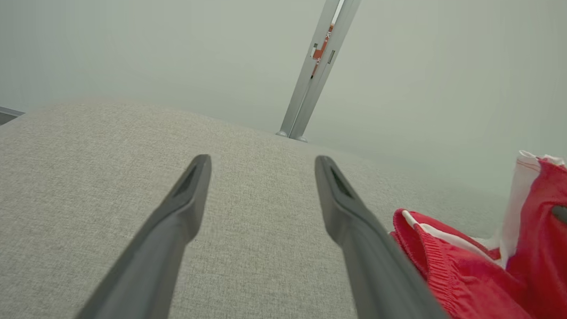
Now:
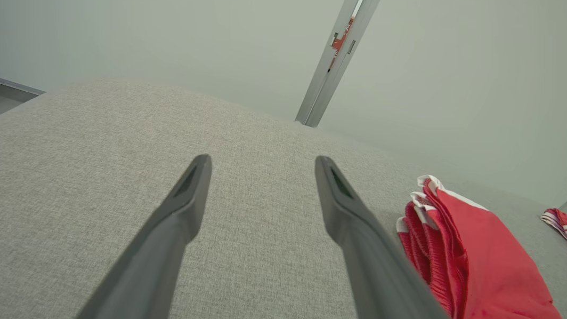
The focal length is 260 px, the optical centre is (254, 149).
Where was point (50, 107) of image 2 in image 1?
[18, 135]
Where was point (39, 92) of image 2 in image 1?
[18, 113]
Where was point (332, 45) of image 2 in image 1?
[313, 55]
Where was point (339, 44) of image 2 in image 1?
[319, 54]
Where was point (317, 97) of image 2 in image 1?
[300, 107]
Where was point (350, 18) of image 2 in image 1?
[330, 26]
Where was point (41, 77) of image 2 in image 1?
[17, 97]
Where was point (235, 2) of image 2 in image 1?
[214, 16]
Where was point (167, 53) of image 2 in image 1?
[146, 69]
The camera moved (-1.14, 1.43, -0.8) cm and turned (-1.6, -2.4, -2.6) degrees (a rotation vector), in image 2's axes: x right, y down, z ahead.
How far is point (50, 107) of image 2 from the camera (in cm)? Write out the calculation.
In image 1: (18, 135)
Lens distortion: too large to triangulate
Depth by eye ~ 31.2 cm
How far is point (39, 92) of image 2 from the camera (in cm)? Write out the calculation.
In image 1: (18, 113)
Lens distortion: too large to triangulate
Depth by eye ~ 81.7 cm
